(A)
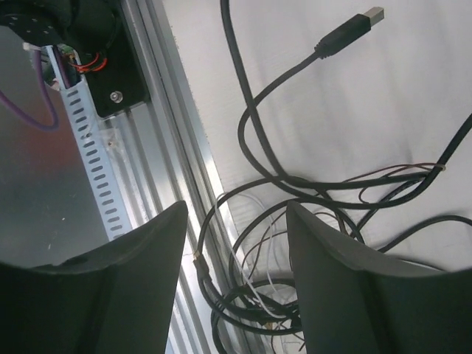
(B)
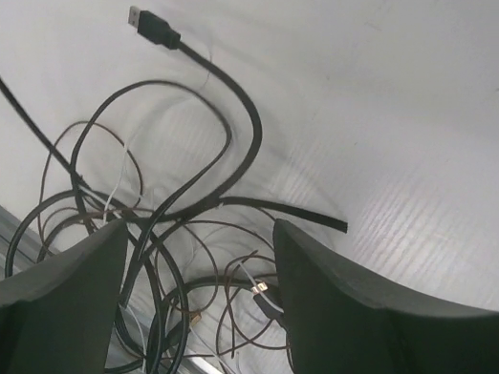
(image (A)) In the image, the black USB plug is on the right.
